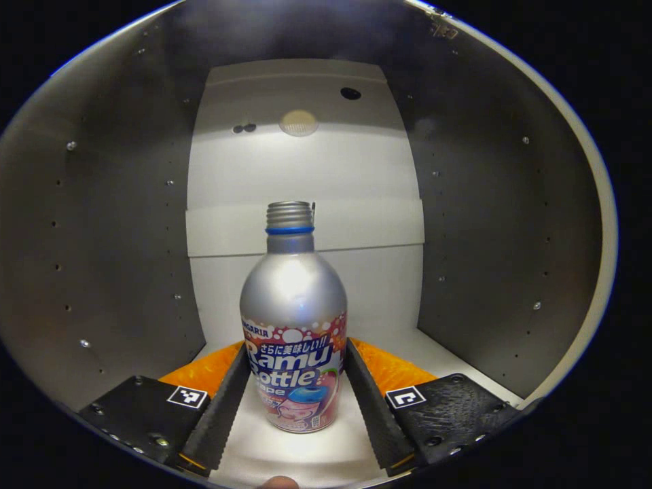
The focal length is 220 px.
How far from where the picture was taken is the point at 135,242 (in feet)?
0.50

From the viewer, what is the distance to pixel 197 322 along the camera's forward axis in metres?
0.27

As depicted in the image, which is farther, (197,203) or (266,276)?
(197,203)

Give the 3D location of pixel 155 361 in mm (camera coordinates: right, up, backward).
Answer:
(-173, -140, -141)

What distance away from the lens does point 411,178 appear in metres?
0.31

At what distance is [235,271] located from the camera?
0.28m

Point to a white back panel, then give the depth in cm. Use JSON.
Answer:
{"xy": [306, 170], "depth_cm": 29.1}

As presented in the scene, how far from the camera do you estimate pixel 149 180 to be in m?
0.17

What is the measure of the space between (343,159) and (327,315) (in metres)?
0.27

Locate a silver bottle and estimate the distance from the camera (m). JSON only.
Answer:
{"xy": [293, 291], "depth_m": 0.103}

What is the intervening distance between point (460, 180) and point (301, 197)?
8.20 inches

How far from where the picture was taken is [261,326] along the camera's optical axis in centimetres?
9.6

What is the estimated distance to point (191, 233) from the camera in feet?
0.88

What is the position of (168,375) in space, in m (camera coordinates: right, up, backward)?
(-0.079, -0.078, -0.069)

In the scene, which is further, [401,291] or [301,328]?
[401,291]

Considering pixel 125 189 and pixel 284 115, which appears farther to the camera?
pixel 284 115

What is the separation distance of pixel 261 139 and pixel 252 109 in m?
0.08

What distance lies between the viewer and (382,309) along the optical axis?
1.024 feet

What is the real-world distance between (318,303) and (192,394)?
0.08 meters
